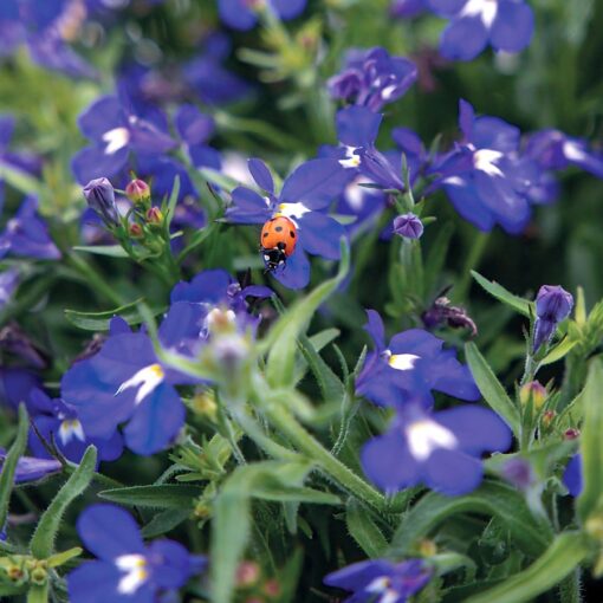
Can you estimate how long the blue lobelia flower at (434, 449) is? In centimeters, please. 1.7 cm.
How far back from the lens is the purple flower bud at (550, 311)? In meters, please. 0.179 m.
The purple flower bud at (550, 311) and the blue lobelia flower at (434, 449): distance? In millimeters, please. 32 mm.
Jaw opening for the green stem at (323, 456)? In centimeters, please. 0.2 cm.
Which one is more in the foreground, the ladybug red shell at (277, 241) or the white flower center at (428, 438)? The white flower center.
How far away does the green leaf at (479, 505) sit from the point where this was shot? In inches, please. 6.5 in.
